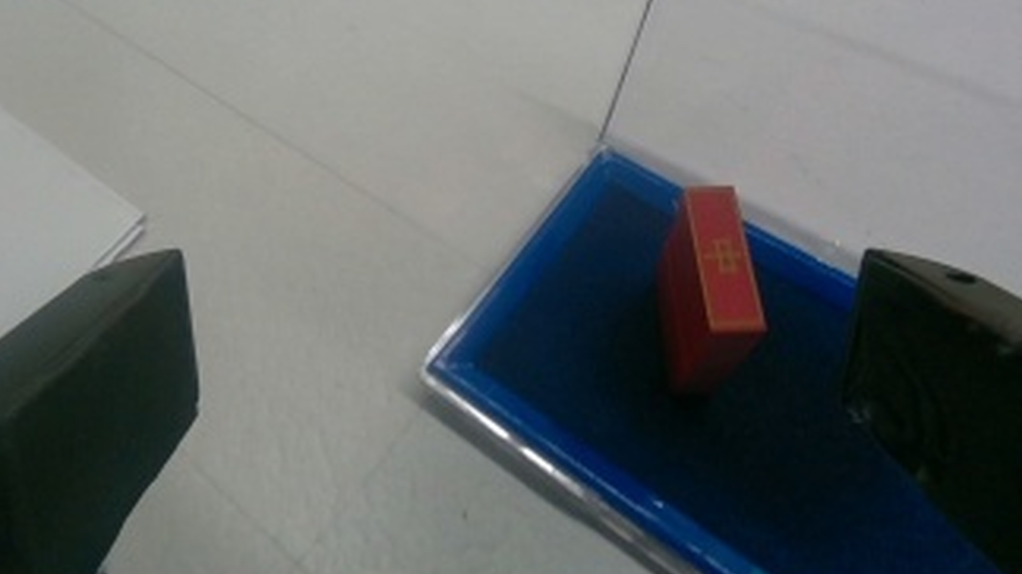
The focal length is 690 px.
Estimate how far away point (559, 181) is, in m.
0.21
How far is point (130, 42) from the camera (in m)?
0.27
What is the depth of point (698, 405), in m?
0.16
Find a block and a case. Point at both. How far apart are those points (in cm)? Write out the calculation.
Block: pixel (708, 288), depth: about 13.1 cm
Case: pixel (607, 380), depth: about 16.7 cm
Difference across the image: about 2.7 cm
Depth difference = 16.7 - 13.1 = 3.6 cm
Straight-line distance = sqrt(difference across the image^2 + depth difference^2) = sqrt(2.7^2 + 3.6^2) = 4.5 cm
